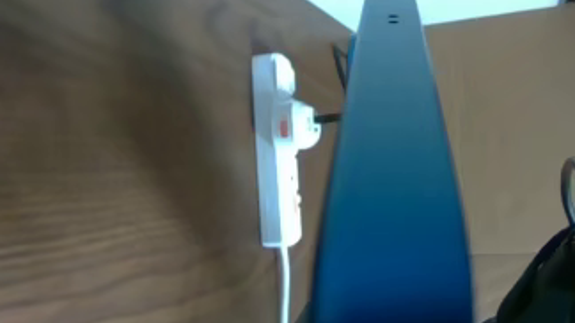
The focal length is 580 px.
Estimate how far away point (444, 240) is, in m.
0.063
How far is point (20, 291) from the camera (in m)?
0.309
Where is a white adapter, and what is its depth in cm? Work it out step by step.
Location: (288, 130)
Opposite edges: (283, 55), (294, 244)
Apparent size = √((294 − 283)² + (244 − 55)²) = 189 px
True size ≈ 20.6 cm
Depth = focal length × true size ÷ apparent size = 580 × 20.6 ÷ 189 = 63.2 cm
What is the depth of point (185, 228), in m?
0.469
